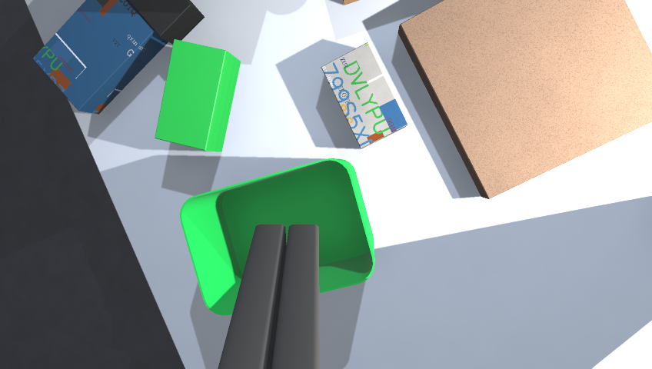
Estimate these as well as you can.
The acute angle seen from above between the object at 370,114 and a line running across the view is 64°.
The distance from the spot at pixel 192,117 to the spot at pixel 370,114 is 17.0 cm.
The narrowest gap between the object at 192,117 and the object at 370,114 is 8.9 cm.
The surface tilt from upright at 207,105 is 90°.
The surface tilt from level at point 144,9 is 0°.
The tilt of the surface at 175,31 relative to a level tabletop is 90°.
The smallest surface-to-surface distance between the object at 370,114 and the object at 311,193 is 1.8 cm.
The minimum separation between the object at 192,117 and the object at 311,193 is 4.0 cm.
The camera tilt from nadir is 7°.
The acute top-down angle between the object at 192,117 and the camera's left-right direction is 77°.
